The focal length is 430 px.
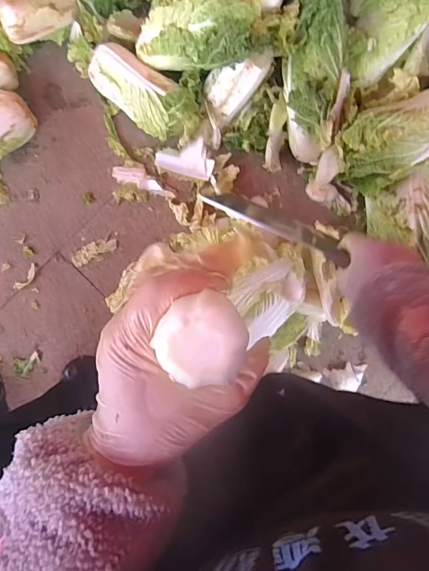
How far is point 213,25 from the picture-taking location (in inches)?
21.28

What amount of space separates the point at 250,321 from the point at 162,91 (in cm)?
38.7

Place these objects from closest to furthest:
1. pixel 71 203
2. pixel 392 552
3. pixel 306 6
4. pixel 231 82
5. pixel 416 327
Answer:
pixel 392 552 → pixel 416 327 → pixel 306 6 → pixel 231 82 → pixel 71 203

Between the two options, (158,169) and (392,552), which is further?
(158,169)

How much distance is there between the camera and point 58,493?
8.48 inches

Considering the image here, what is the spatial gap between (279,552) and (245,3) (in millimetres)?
594

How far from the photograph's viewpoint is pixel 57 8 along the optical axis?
0.633m

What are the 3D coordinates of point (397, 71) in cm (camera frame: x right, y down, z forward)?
(28.0, -32.9, 62.9)

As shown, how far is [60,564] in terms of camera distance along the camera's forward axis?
0.215 m

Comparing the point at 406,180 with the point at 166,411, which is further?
the point at 406,180

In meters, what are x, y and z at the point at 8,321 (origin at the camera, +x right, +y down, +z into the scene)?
(-0.347, 0.058, 0.712)

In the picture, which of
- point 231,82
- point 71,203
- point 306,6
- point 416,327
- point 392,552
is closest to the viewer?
point 392,552

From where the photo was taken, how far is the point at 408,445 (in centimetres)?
40.8

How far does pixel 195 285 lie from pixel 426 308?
0.814 feet

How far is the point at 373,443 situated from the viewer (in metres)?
0.424

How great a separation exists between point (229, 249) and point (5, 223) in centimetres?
57.5

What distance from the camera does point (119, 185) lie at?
2.358 ft

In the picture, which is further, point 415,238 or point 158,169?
point 158,169

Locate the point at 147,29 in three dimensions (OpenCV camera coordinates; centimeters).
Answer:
(-10.4, -39.7, 61.4)

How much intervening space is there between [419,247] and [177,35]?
1.555 feet

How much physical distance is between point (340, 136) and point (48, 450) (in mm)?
569

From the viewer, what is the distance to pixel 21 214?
2.280 ft

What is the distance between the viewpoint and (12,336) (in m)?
0.717
